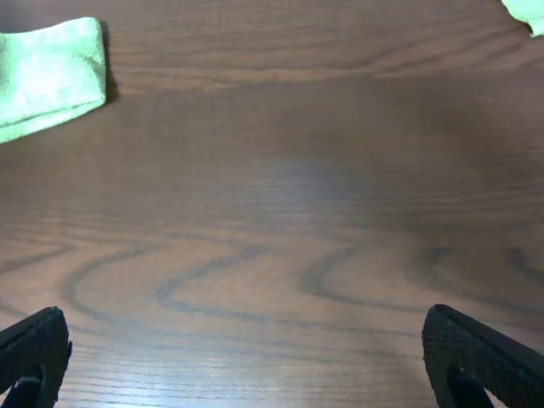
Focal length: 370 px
(1) Quick check: how far is pixel (280, 203) from pixel (502, 272), in centimeters? Answer in a sentence.
Solution: I get 19.4 centimetres.
(2) Tell me the distance between the camera and pixel (456, 351). Use centimeters. Answer in a sentence.
Solution: Its depth is about 8.3 centimetres.
(3) Find the depth of pixel (103, 373). Use centimeters. Answer in a sentence.
Solution: Its depth is about 31.4 centimetres.
(4) Estimate the distance between the camera and pixel (320, 203). Use centimeters. Answer in a sentence.
Solution: The camera is 35.1 centimetres from pixel (320, 203).
(5) Can you tell if pixel (502, 272) is more than 14 centimetres away from the camera?
Solution: Yes
